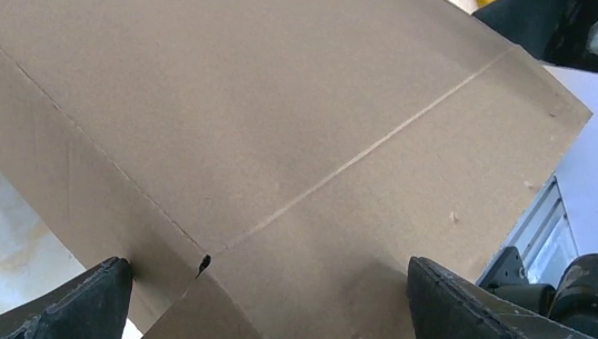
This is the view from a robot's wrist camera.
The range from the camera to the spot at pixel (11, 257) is 22.5 cm.
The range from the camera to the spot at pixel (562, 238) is 76.1 cm.
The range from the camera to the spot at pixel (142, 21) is 17.8 cm.
